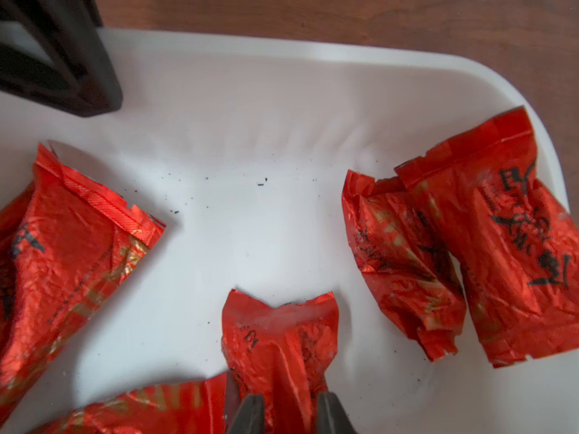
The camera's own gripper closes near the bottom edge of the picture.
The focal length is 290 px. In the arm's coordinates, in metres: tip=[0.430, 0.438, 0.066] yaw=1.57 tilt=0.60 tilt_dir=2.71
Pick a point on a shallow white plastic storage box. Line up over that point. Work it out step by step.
Shallow white plastic storage box: pixel (251, 132)
Going straight down, the gripper lands at: (296, 413)
Offset right in the image ≈ -0.014 m
Offset up in the image ≈ 0.101 m
Image right, in the arm's axes = (cos(yaw), sin(yaw)) = (cos(1.57), sin(1.57)) = (0.001, 1.000)
Image up, in the arm's axes = (-sin(yaw), cos(yaw)) = (-1.000, 0.001)
Move = offset right * image right + offset up * image up = -0.014 * (0.001, 1.000) + 0.101 * (-1.000, 0.001) = (-0.101, -0.014) m
New position = tip + move = (0.430, 0.438) + (-0.101, -0.014) = (0.329, 0.424) m
Distance to move = sqrt((-0.101)^2 + (-0.014)^2) = 0.102 m
Lined up already (within 0.02 m)? 0.102 >= 0.02, so no
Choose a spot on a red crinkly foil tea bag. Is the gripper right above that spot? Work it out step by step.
Red crinkly foil tea bag: pixel (281, 344)
Going straight down, the gripper lands at: (296, 413)
Offset right in the image ≈ -0.005 m
Offset up in the image ≈ 0.020 m
Image right, in the arm's axes = (cos(yaw), sin(yaw)) = (cos(1.57), sin(1.57)) = (0.001, 1.000)
Image up, in the arm's axes = (-sin(yaw), cos(yaw)) = (-1.000, 0.001)
Move = offset right * image right + offset up * image up = -0.005 * (0.001, 1.000) + 0.020 * (-1.000, 0.001) = (-0.020, -0.005) m
New position = tip + move = (0.430, 0.438) + (-0.020, -0.005) = (0.410, 0.433) m
Distance to move = sqrt((-0.020)^2 + (-0.005)^2) = 0.021 m
Lined up (within 0.02 m)? 0.021 >= 0.02, so no
